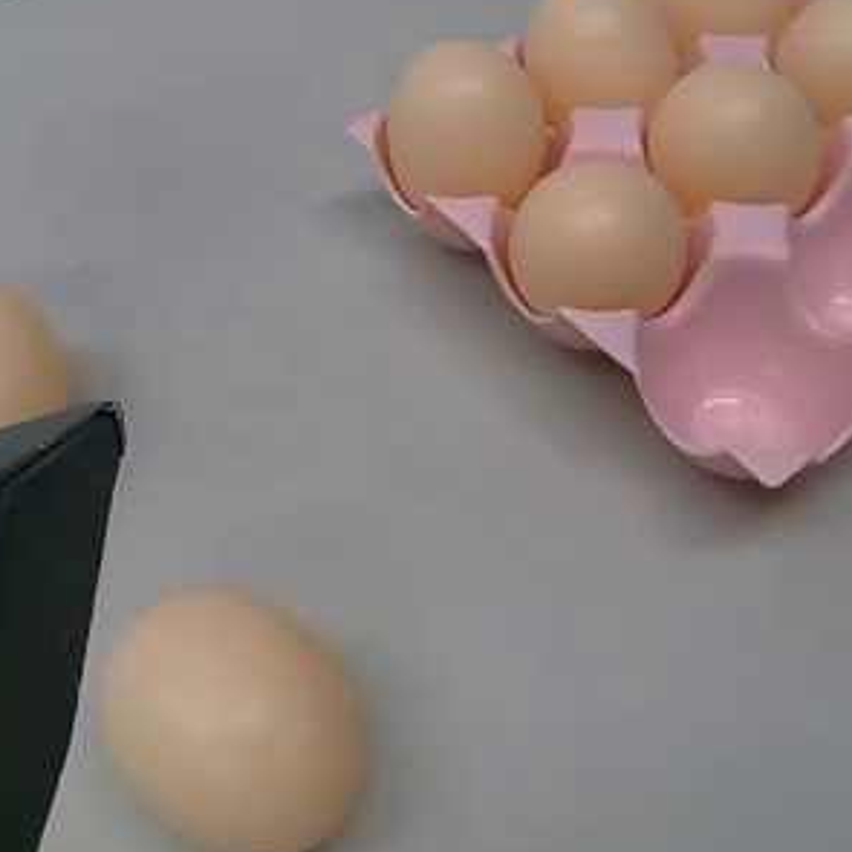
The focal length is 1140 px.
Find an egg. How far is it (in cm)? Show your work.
Location: (232, 714)
Edge pixels: (133, 624), (339, 830)
Apparent size = √((339 − 133)² + (830 − 624)²) = 291 px
True size ≈ 4.5 cm
Depth = focal length × true size / apparent size = 1140 × 4.5 / 291 = 17.6 cm
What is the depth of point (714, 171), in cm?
24.6
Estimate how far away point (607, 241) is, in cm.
22.8
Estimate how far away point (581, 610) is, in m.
0.214
